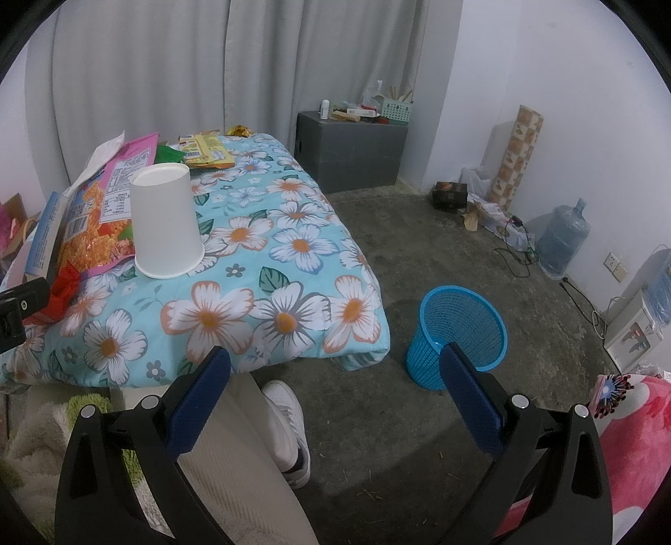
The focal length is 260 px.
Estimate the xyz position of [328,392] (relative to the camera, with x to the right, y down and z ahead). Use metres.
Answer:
(-0.012, 0.289, 0.600)

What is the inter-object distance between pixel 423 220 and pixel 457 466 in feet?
3.511

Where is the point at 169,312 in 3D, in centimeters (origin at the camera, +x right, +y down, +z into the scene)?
(-12.7, 2.8, 16.9)

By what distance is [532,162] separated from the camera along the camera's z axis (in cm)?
106.9

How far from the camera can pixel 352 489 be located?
0.437 metres

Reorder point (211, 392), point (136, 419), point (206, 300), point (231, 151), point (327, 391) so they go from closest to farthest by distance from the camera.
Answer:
point (136, 419), point (211, 392), point (206, 300), point (231, 151), point (327, 391)

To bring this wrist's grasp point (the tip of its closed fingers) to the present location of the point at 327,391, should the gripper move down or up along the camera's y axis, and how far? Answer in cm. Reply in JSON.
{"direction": "down", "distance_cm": 24.9}

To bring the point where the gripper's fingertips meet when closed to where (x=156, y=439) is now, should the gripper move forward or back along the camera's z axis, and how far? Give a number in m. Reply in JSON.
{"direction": "back", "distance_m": 0.083}

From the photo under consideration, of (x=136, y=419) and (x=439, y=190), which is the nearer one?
(x=136, y=419)

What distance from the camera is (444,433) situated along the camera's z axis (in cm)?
54.2

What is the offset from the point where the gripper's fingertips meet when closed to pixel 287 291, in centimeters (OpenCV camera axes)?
(-3.8, -2.5, 7.5)

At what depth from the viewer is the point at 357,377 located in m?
0.638

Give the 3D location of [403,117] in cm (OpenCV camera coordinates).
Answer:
(38.5, -88.7, 120.8)

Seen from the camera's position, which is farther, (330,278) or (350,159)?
(350,159)

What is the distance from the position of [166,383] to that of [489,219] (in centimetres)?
152.7

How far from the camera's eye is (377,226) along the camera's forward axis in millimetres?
1119

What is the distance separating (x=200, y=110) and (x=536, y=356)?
1.789m

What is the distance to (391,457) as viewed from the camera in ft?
1.633

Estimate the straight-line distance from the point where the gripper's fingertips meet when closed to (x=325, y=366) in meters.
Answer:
0.555

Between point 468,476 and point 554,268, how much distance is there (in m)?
1.196

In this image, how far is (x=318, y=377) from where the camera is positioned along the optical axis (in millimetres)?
623

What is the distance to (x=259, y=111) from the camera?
40.96 inches

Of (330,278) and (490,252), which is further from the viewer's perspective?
(490,252)

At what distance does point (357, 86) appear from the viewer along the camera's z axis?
1.196 meters

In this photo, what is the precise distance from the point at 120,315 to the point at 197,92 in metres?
1.225

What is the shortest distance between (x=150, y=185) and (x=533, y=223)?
5.670 feet

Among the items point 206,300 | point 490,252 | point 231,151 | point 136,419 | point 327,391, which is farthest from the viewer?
point 490,252
